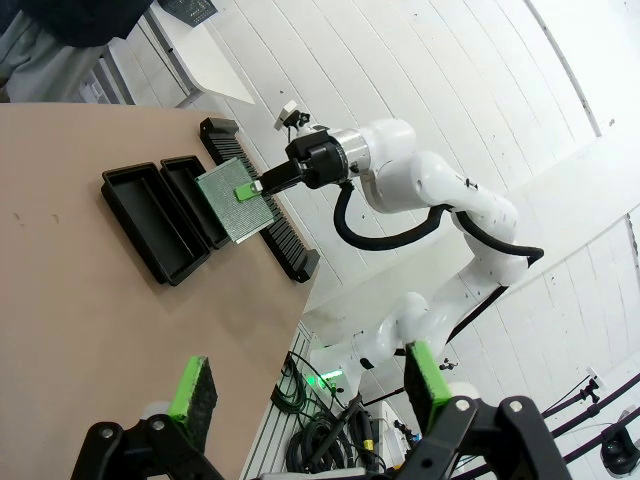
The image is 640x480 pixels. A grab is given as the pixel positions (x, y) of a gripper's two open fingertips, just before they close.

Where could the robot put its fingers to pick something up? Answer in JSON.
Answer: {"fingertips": [[109, 168], [124, 192]]}

